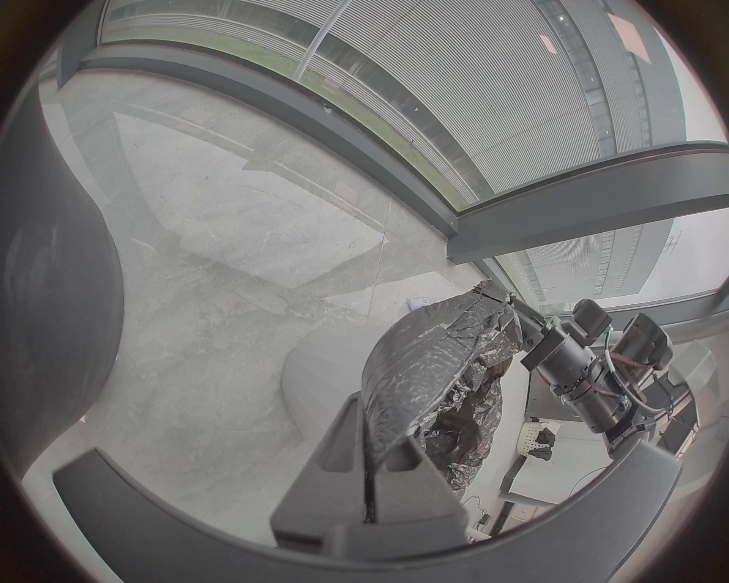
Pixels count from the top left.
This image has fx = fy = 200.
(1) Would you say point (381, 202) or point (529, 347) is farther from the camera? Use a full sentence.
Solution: Ranking point (381, 202) and point (529, 347) by depth, the farther comes out as point (381, 202).
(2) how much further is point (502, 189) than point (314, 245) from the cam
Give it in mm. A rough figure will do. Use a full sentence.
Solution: Point (502, 189) is more remote from the camera than point (314, 245) by 137mm.
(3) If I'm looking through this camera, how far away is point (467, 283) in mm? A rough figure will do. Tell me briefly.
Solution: In this image, the depth of point (467, 283) is roughly 672mm.
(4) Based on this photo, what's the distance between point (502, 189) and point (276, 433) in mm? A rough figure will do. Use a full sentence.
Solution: The actual distance between point (502, 189) and point (276, 433) is close to 821mm.
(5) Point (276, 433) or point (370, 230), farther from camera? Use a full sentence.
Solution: From the camera's viewpoint, the farther of point (276, 433) and point (370, 230) is point (370, 230).
